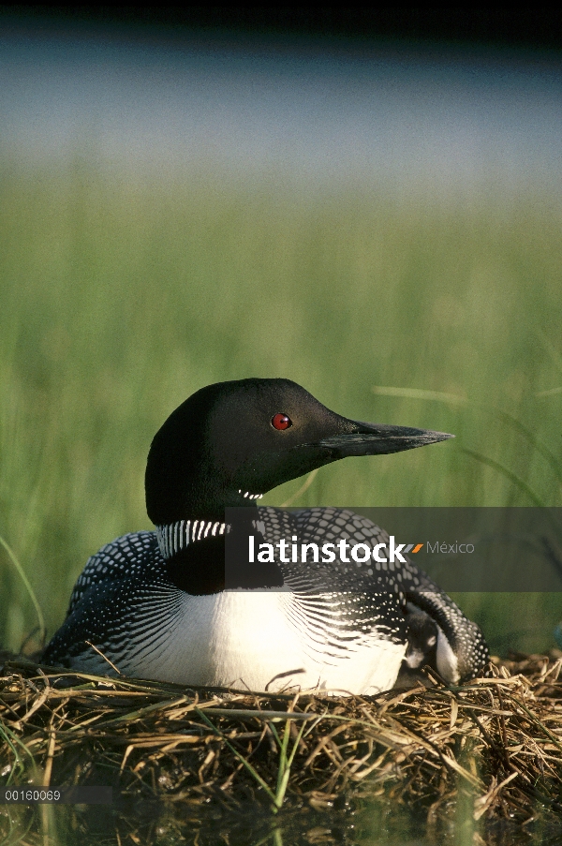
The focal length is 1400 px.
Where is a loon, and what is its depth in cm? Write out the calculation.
Pixel: (275, 596)
Edge pixels: (103, 547), (478, 630)
Size in the image = √((478 − 103)² + (630 − 547)²) = 384 px
Actual size ≈ 27.0 cm
Distance = focal length × actual size ÷ size in the image = 1400 × 27.0 ÷ 384 = 98.4 cm
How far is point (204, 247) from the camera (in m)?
1.27
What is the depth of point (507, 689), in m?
1.01
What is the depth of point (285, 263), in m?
1.28
